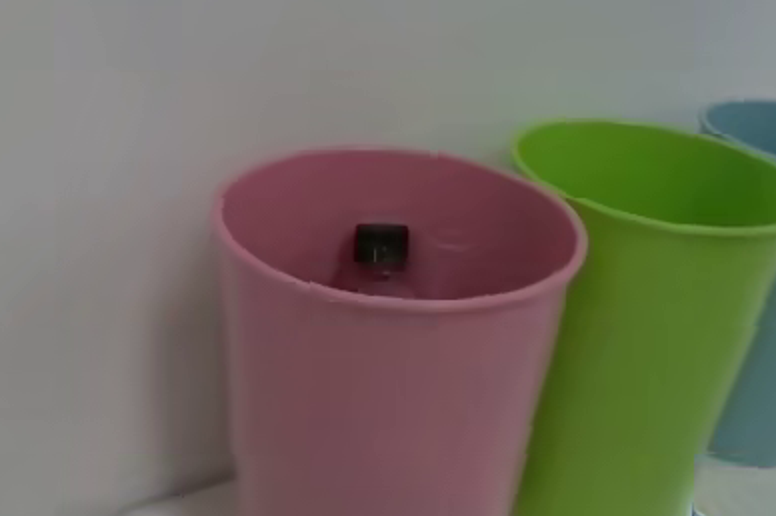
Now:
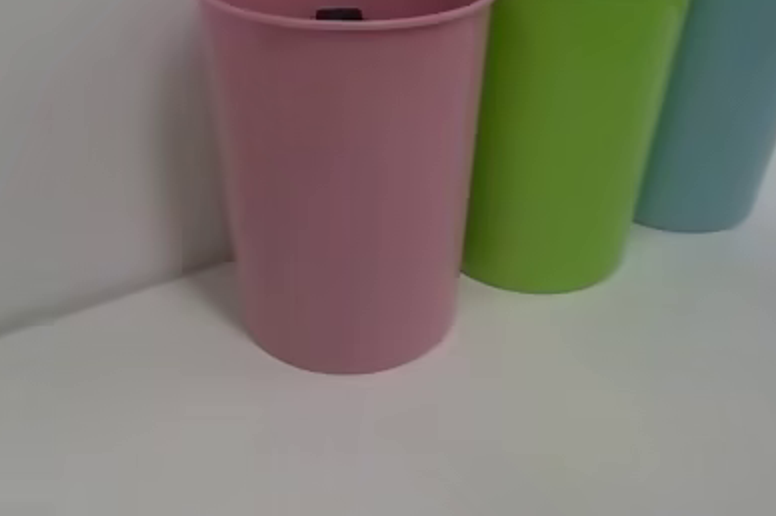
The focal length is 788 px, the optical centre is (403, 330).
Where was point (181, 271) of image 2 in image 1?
[168, 493]
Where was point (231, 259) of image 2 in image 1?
[230, 478]
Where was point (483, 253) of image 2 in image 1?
[529, 496]
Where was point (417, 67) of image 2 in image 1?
[488, 347]
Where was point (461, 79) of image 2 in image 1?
[537, 351]
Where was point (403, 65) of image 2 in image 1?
[471, 346]
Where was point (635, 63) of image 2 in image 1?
[731, 313]
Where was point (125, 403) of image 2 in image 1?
out of view
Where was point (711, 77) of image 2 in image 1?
out of view
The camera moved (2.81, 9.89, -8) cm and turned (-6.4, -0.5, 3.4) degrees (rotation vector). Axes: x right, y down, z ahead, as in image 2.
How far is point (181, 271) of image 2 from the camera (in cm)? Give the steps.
Same point in image 1: (168, 493)
Lens distortion: small
With the camera's turn undone = (168, 493) rotated by (6.4, 0.5, -3.4) degrees = (187, 416)
Parallax in y = 416 - 271 = 145 px
Pixels from centre = 416 - 330 = 86 px
Depth = (focal length * move down - pixels from centre * move ahead) / parallax = (788 * 9.89 - 86 * (-8)) / 145 = (7793.32 - (-688)) / 145 = 8481.32 / 145 = 58.5 cm
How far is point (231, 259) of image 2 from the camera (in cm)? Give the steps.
Same point in image 1: (230, 478)
Lens distortion: small
With the camera's turn undone = (230, 478) rotated by (6.4, 0.5, -3.4) degrees = (246, 398)
Parallax in y = 398 - 259 = 139 px
Pixels from centre = 398 - 330 = 68 px
Depth = (focal length * move down - pixels from centre * move ahead) / parallax = (788 * 9.89 - 68 * (-8)) / 139 = (7793.32 - (-544)) / 139 = 8337.32 / 139 = 60.0 cm
